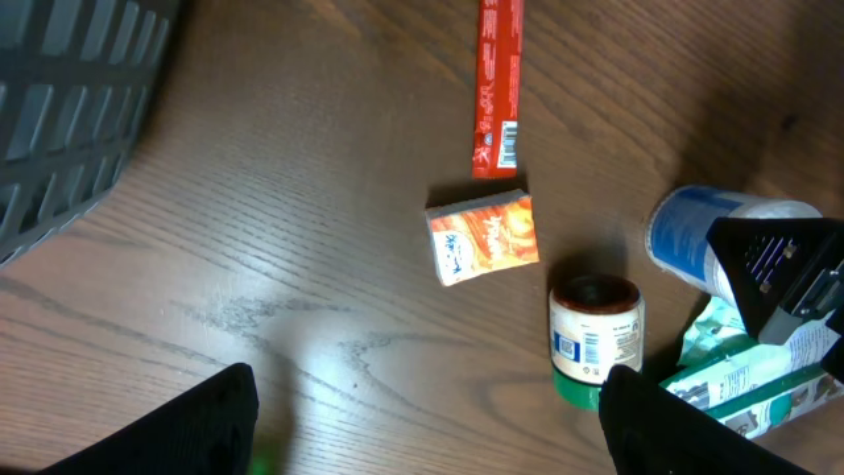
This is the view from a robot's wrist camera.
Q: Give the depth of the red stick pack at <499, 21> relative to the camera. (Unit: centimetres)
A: 27.9
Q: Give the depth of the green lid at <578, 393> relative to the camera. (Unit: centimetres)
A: 32.1
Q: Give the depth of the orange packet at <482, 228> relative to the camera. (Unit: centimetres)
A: 29.3
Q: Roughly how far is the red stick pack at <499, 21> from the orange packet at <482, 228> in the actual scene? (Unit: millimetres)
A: 136
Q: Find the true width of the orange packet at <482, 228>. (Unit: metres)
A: 0.071
